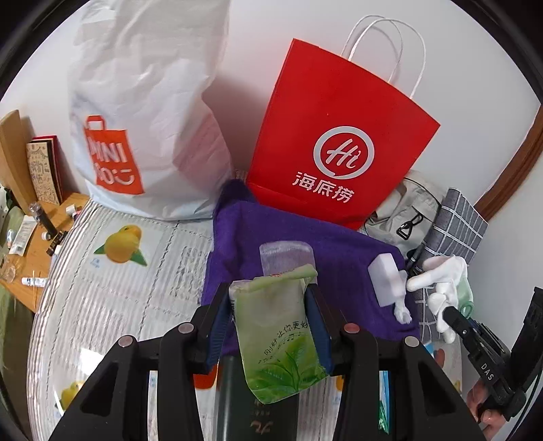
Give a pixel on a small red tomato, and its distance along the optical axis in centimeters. The camera can't see the small red tomato from here.
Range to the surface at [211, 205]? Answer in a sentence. The camera sees the surface at [211, 205] at a depth of 29.2 cm.
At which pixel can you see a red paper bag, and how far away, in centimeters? [339, 135], 23.0 cm
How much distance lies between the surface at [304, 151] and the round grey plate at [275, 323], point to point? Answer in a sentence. No round grey plate in view, so I can't say.
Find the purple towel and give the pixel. [339, 251]
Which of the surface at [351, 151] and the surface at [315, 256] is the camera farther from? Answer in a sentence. Depth comparison of the surface at [351, 151] and the surface at [315, 256]: the farther is the surface at [315, 256].
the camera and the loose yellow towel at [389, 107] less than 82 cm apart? I don't see a loose yellow towel.
